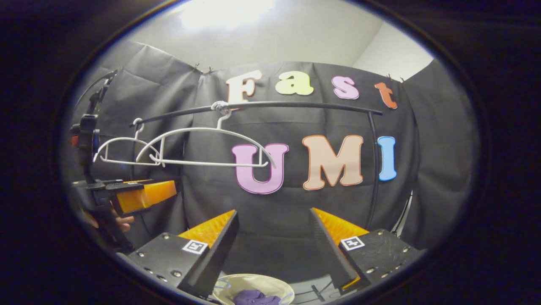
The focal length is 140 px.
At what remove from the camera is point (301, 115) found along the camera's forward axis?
700 millimetres

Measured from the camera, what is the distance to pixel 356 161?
0.62 m

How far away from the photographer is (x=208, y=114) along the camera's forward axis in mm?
755

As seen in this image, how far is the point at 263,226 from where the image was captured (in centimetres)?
63.3

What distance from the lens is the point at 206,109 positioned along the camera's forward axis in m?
0.33

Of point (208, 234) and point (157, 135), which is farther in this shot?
point (157, 135)

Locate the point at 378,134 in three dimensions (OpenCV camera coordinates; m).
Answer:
(0.660, -0.148, 0.631)

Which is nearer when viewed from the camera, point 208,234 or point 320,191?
point 208,234

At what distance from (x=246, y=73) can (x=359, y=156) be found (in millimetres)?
962

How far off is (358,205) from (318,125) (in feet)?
1.83

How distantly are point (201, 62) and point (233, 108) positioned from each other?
1093 millimetres

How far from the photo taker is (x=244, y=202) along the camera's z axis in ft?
2.21

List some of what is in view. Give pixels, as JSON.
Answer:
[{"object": "purple clothing", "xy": [253, 297]}, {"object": "hamper", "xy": [262, 282]}]

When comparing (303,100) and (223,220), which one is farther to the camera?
(303,100)

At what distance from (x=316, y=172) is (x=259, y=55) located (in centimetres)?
152.3

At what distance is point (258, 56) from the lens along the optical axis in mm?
1160

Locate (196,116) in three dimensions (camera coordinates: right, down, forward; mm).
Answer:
(-492, -288, 752)

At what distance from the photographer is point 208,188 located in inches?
25.97
